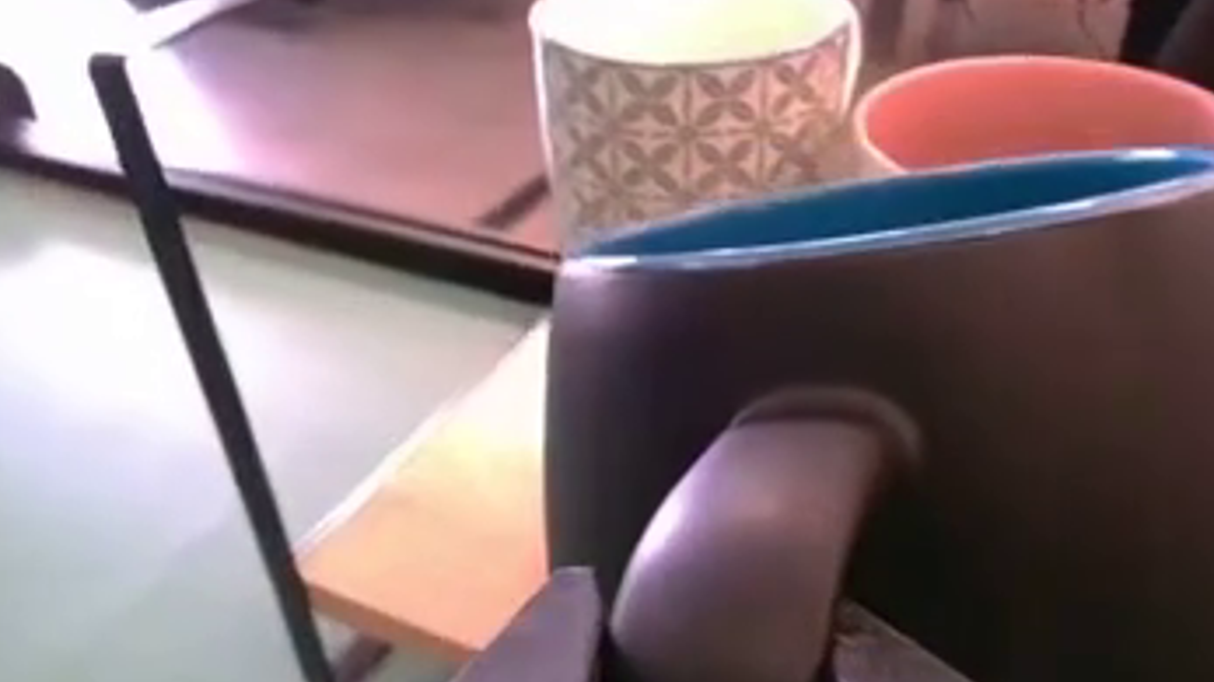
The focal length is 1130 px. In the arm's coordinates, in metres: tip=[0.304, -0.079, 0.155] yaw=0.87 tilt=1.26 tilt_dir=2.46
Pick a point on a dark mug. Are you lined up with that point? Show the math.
Dark mug: at (991, 480)
Where the gripper would land, going straight down: (718, 638)
Gap right in the image: about 0.026 m
Gap up in the image: about 0.006 m
Image right, in the arm's axes = (cos(yaw), sin(yaw)) = (cos(0.87), sin(0.87)) = (0.645, 0.764)
Image up, in the arm's axes = (-sin(yaw), cos(yaw)) = (-0.764, 0.645)
Move = gap right * image right + gap up * image up = 0.026 * (0.645, 0.764) + 0.006 * (-0.764, 0.645) = (0.012, 0.024) m
New position = tip + move = (0.304, -0.079) + (0.012, 0.024) = (0.316, -0.055) m
Length of the move = sqrt(0.012^2 + 0.024^2) = 0.027 m
Lined up (within 0.02 m)? 0.027 >= 0.02, so no
